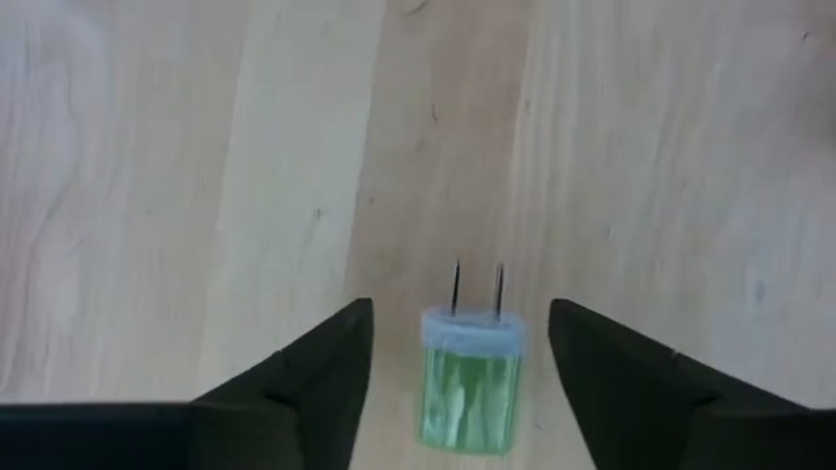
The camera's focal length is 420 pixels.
Prompt: What's the horizontal offset of the small green plug adapter at column 470, row 383 from the tool tip in this view in mm?
Response: 3 right

